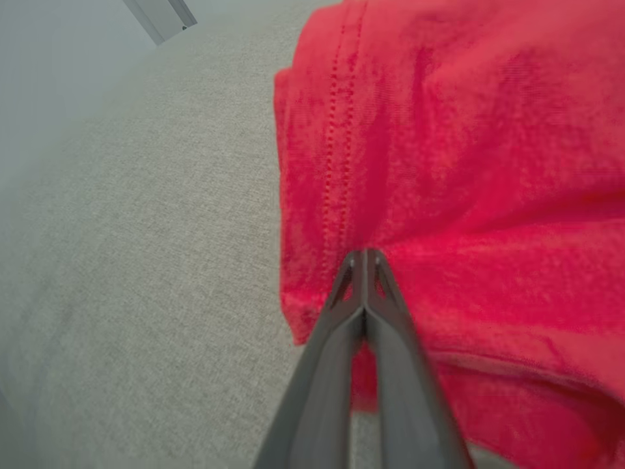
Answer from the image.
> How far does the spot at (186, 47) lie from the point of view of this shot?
37.2cm
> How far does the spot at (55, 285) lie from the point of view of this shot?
22.5cm
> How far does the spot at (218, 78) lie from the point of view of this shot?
28.1cm
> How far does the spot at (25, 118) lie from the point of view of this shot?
67.2cm
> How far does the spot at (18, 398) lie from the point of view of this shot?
19.7cm
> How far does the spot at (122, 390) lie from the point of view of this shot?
15.6cm
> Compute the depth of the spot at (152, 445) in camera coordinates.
13.6cm
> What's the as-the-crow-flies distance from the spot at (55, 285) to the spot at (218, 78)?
19.6cm
